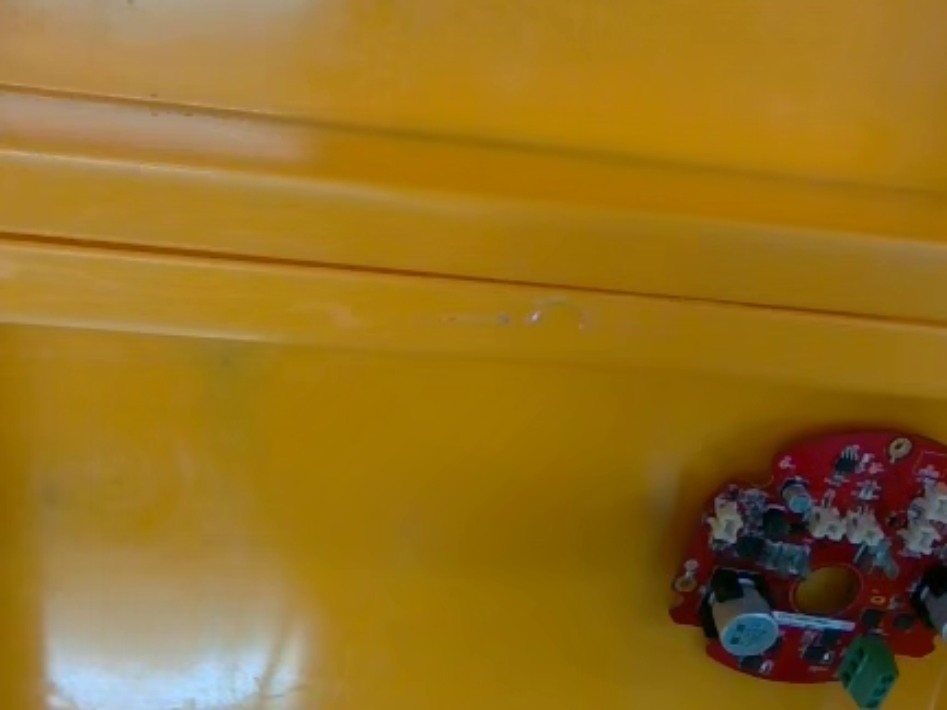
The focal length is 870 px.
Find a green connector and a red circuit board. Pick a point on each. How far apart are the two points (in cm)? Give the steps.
Green connector: at (866, 671), depth ≈ 25.3 cm
Red circuit board: at (897, 481), depth ≈ 23.5 cm
Difference in the image plane ≈ 5.9 cm
Depth difference = 25.3 - 23.5 = 1.8 cm
Distance = sqrt(difference in the image plane^2 + depth difference^2) = sqrt(5.9^2 + 1.8^2) = 6.2 cm
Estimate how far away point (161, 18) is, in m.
0.20
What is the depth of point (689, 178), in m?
0.21
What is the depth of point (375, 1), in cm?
19.7
